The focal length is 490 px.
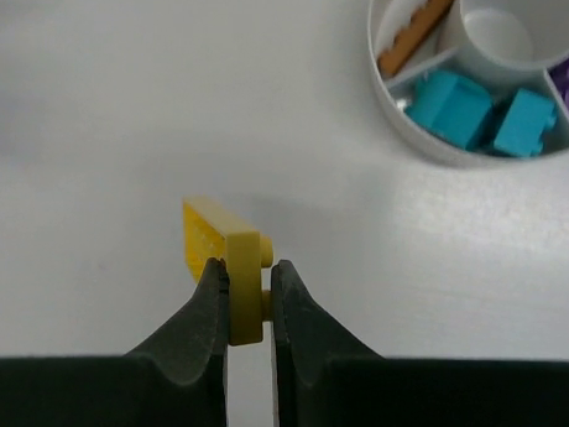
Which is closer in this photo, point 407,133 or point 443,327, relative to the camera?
point 407,133

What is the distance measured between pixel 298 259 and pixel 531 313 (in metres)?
0.163

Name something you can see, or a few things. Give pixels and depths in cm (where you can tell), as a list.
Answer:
- yellow lego (219,238)
- white dish (416,130): 26.3 cm

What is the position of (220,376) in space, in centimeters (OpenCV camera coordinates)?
(-0.8, 2.1, 6.4)

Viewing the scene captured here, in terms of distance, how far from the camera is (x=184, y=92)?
14.75 inches

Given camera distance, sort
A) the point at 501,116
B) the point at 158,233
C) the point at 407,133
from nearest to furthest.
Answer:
the point at 501,116 < the point at 407,133 < the point at 158,233

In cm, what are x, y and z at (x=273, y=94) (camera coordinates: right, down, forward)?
(-0.8, -8.9, 36.3)

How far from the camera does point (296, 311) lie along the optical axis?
100mm

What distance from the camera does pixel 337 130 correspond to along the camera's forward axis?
35.7cm

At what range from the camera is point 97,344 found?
39.5cm

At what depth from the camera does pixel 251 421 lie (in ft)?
1.229

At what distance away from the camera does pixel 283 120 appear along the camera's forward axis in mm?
363

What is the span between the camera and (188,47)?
0.373m

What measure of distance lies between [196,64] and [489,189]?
234 millimetres

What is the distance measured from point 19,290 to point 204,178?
0.631ft

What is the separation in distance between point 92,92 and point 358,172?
8.86 inches

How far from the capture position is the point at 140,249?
385mm

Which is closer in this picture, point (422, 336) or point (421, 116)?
point (421, 116)
